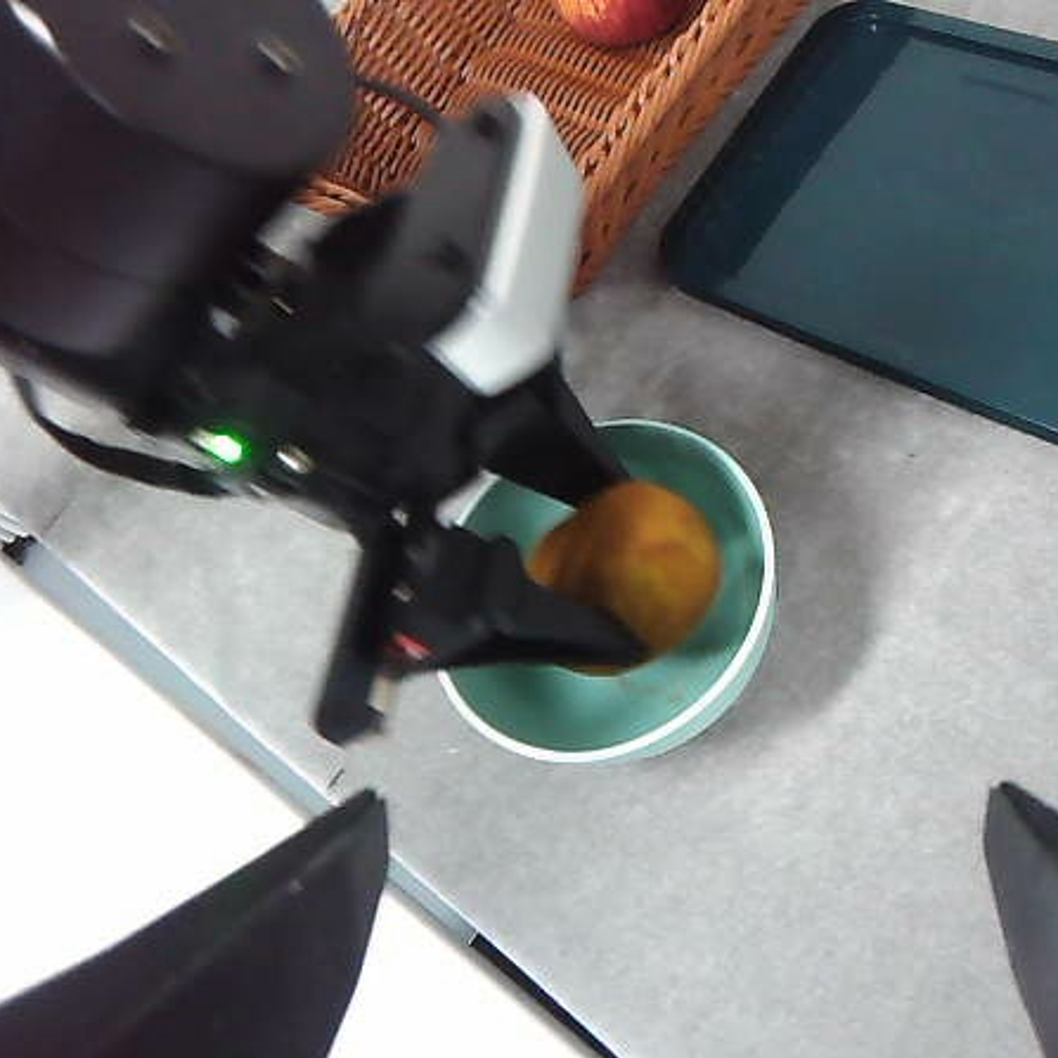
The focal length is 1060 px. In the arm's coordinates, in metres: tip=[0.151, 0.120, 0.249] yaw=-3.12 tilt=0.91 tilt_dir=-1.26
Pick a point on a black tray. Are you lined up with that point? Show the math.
Black tray: at (1049, 237)
Spot straight below the gripper: (941, 1014)
Gap right in the picture ≈ 0.068 m
Gap up in the picture ≈ 0.271 m
Picture right, in the arm's axes = (cos(yaw), sin(yaw)) = (cos(-3.12), sin(-3.12)) = (-1.000, -0.022)
Picture up, in the arm's axes = (-sin(yaw), cos(yaw)) = (0.022, -1.000)
Move = gap right × picture right + gap up × picture up = 0.068 × (-1.000, -0.022) + 0.271 × (0.022, -1.000) = (-0.062, -0.272) m
New position = tip + move = (0.151, 0.120) + (-0.062, -0.272) = (0.089, -0.152) m
Distance to move = √((-0.062)² + (-0.272)²) = 0.279 m
Lined up (within 0.02 m)? 0.279 ≥ 0.02, so no
